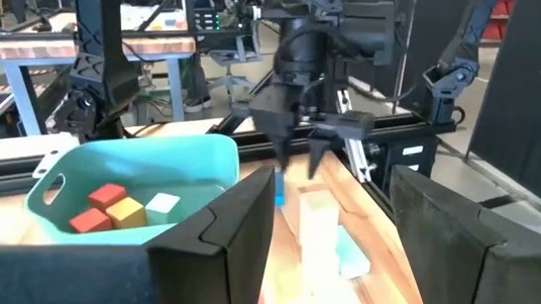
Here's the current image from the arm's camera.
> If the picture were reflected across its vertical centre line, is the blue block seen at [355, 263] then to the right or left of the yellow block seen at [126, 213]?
Left
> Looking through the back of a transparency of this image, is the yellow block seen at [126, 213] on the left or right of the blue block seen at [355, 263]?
Right
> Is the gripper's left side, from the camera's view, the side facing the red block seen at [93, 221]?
Yes
